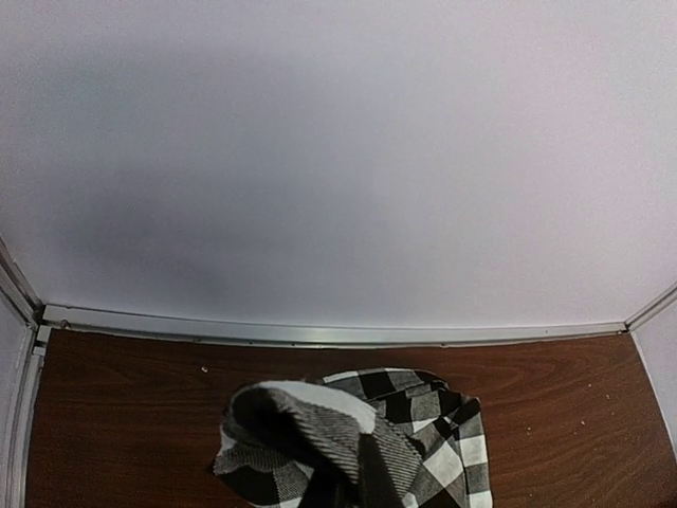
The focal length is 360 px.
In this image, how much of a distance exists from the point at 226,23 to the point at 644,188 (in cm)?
47.0

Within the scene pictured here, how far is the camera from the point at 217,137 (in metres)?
0.234

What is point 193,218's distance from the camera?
292mm

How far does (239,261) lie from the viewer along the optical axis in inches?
13.63

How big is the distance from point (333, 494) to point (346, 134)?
9.24 inches

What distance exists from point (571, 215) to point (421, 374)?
0.863 feet

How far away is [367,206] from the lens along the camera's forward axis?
311mm

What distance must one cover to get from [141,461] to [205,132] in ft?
1.042

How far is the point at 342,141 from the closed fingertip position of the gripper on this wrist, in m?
0.216

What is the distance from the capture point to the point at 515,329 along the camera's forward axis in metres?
0.559

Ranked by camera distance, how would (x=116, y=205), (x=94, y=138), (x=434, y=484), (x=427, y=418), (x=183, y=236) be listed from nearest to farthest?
(x=94, y=138)
(x=116, y=205)
(x=183, y=236)
(x=434, y=484)
(x=427, y=418)

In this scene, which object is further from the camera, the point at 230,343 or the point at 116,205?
the point at 230,343

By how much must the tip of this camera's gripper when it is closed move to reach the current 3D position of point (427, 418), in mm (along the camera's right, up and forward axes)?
(95, -131, 299)

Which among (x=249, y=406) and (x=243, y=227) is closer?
(x=249, y=406)

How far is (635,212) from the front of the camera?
14.29 inches

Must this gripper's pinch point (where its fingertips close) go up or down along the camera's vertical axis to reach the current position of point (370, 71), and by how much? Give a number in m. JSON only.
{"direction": "up", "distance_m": 0.180}

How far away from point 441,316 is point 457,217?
0.202 meters

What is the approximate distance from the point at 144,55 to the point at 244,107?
7.9cm

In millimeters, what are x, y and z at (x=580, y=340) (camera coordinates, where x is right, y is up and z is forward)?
(457, -148, 587)

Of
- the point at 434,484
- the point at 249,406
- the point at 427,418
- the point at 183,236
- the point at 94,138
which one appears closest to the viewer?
the point at 249,406

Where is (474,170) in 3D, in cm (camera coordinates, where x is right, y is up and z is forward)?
(11.1, 8.2, 29.0)

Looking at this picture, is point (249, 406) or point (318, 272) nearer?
point (249, 406)

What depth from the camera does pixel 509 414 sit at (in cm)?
44.4

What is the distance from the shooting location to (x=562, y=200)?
33.3 cm

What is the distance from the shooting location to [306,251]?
0.347 metres

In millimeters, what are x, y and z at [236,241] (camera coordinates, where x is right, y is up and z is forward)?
(-104, 21, 323)

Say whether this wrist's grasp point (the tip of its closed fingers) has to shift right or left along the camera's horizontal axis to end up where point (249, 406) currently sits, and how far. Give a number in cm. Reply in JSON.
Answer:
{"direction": "left", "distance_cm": 3.0}
